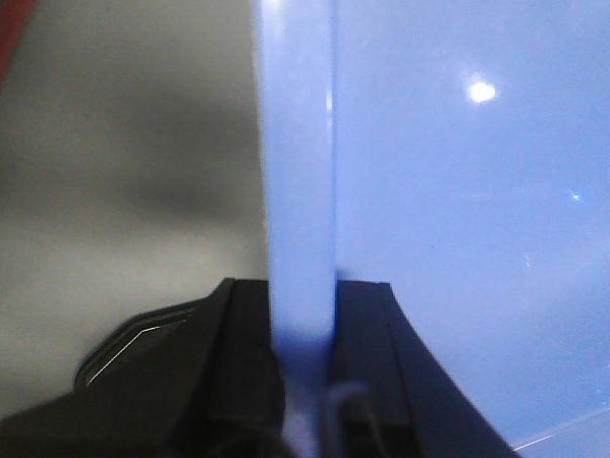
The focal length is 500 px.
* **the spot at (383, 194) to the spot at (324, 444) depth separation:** 3.7 inches
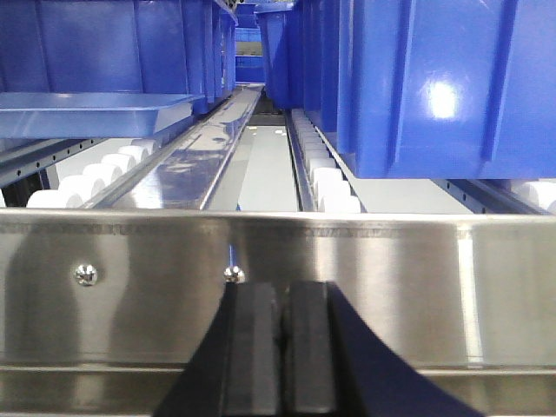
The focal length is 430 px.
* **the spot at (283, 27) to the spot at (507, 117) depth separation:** 16.4 inches
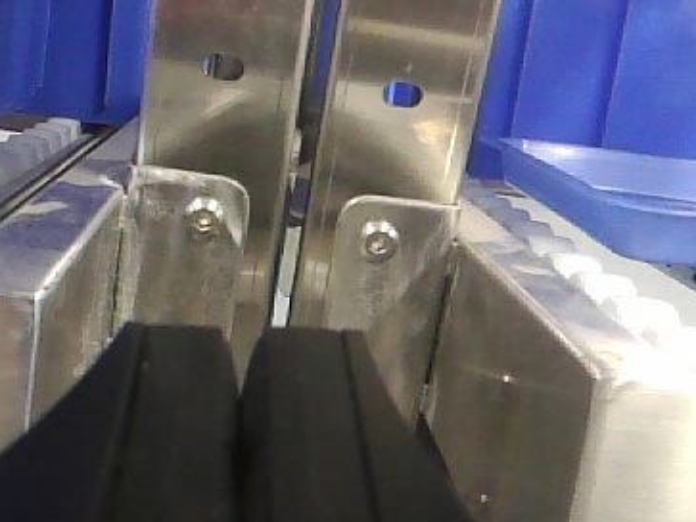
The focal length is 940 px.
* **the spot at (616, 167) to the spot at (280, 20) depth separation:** 11.0 inches
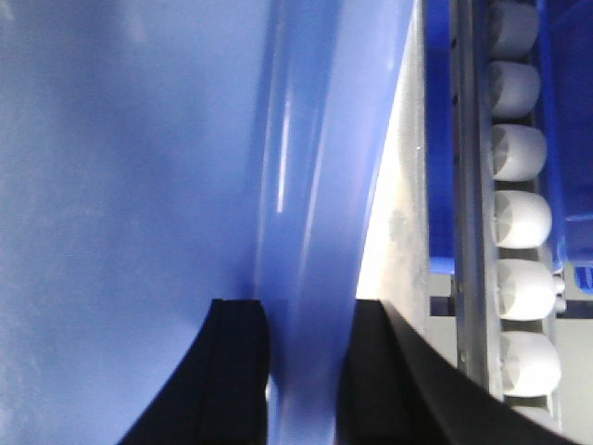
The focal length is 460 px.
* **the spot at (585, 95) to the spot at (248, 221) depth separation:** 2.4 inches
